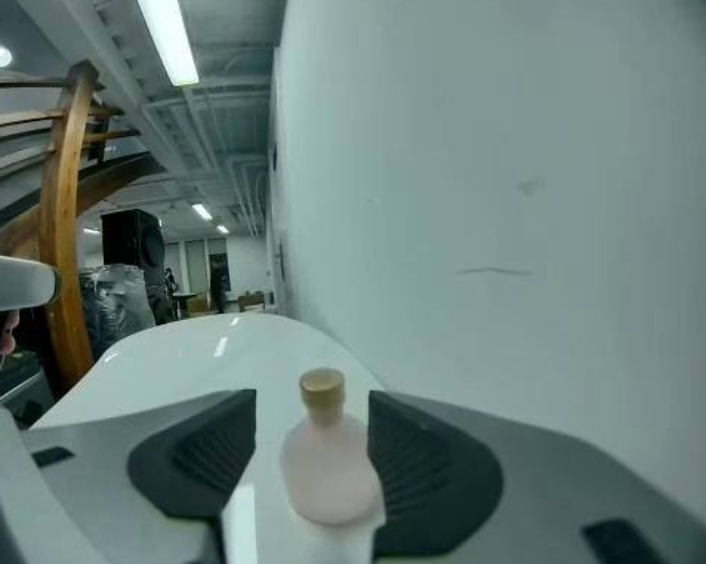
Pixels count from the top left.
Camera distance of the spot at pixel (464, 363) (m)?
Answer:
Maybe 0.186 m.
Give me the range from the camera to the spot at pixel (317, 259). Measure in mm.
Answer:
590 mm, roughly.
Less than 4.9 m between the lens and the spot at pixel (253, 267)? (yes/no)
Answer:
yes
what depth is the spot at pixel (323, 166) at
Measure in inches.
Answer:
It's about 17.5 in away.
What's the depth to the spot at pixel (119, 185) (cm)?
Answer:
Estimated at 83.5 cm.
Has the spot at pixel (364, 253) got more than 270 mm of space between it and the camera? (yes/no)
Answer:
yes
